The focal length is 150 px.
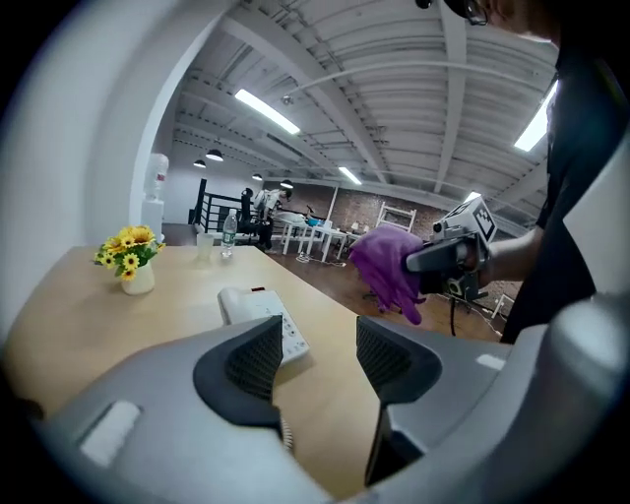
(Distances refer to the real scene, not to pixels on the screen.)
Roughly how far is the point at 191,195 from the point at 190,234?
2535 mm

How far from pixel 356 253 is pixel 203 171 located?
253.82 inches

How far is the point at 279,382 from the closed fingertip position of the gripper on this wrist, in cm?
24.6

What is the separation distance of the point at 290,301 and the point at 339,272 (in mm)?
2855

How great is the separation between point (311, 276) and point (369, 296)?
1.10 m

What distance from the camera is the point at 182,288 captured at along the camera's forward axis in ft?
1.18

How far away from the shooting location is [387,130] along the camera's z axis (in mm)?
2144

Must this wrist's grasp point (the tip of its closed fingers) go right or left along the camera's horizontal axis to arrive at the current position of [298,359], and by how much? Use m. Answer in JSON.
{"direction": "left", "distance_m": 0.048}

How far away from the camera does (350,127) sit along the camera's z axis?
206.1 cm

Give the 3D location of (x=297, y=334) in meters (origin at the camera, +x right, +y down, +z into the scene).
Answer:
(-0.045, 0.205, 0.322)

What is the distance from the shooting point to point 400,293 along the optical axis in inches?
7.12

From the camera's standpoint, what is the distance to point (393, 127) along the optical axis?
1995 millimetres

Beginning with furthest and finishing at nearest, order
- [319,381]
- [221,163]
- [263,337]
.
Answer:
[221,163], [319,381], [263,337]

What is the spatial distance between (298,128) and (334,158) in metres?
2.44

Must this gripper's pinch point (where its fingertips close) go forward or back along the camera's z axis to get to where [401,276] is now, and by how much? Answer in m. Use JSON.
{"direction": "forward", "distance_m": 0.067}

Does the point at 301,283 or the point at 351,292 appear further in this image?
the point at 351,292

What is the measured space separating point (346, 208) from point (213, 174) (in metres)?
5.10

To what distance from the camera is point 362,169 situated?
4123 millimetres

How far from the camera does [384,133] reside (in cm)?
226.8

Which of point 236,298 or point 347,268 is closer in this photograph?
point 236,298

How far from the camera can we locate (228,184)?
502.2 cm

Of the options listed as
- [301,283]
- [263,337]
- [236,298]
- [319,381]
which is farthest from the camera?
[301,283]

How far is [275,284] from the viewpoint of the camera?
0.58 meters

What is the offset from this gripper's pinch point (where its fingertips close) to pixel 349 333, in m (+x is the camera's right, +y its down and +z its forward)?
(0.095, 0.209, 0.306)

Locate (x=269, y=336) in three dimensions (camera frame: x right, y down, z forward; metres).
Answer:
(-0.026, 0.049, 0.074)

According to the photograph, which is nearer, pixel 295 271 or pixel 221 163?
pixel 295 271

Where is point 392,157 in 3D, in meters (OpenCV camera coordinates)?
(1.814, -2.191, 3.014)
